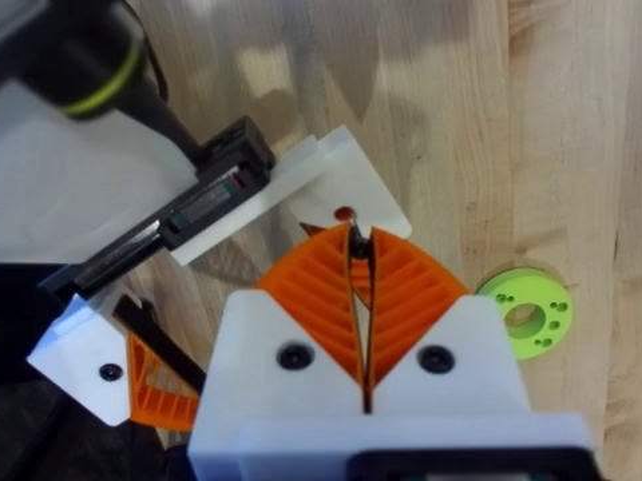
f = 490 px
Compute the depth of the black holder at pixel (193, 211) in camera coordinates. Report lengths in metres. 0.190 metres
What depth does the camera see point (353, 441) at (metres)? 0.095 metres
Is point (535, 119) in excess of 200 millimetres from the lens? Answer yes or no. yes
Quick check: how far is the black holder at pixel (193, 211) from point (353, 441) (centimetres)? 12.0 centimetres
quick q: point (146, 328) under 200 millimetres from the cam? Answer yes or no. no
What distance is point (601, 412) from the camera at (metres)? 0.490 metres
